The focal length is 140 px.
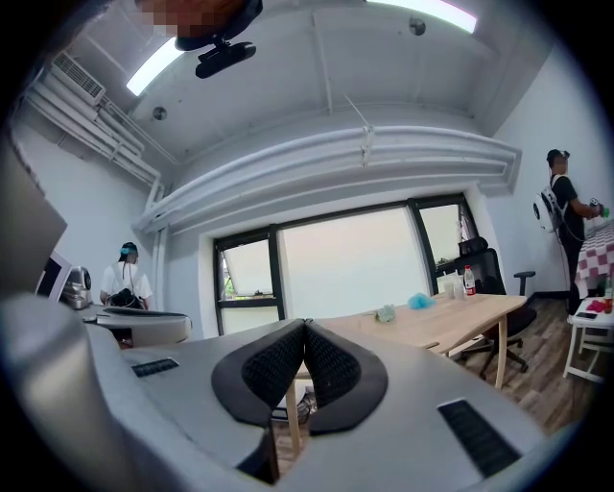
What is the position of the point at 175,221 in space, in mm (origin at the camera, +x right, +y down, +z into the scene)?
(-1648, -282, 1409)

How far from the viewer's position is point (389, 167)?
48.93 inches

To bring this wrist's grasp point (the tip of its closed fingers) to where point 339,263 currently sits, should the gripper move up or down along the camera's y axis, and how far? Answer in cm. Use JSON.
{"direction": "down", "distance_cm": 15.4}

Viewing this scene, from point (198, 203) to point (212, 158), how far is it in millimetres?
915

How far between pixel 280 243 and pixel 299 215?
1.298 feet

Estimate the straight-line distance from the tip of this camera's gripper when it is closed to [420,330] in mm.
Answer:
788

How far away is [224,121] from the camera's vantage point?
4.745ft

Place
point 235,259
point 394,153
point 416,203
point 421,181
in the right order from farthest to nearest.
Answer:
point 235,259, point 416,203, point 421,181, point 394,153

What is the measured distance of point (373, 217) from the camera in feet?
5.08

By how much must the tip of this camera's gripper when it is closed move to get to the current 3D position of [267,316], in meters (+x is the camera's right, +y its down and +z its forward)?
(-0.447, 0.751, 1.371)

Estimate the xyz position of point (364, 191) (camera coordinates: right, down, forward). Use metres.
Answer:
(0.536, -0.502, 1.288)

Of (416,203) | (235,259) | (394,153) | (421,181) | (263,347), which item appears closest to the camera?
(263,347)

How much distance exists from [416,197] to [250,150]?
2.07 metres

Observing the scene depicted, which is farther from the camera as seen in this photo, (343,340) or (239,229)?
(239,229)

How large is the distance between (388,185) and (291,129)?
1327mm

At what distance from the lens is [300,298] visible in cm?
150.4

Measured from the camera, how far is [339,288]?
1447 mm

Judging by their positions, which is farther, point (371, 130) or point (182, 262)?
point (182, 262)

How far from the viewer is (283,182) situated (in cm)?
125.2

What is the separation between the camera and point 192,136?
148.3 centimetres

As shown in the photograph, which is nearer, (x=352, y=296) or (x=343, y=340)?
(x=343, y=340)

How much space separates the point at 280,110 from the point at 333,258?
2024mm

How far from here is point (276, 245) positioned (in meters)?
1.59

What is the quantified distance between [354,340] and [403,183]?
1.63 meters

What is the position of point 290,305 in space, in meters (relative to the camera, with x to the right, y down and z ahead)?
(-0.196, 0.668, 1.511)

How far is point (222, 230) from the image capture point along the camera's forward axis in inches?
61.02

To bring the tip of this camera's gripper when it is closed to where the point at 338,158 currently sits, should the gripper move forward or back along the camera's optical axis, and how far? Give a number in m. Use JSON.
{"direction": "forward", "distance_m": 0.948}
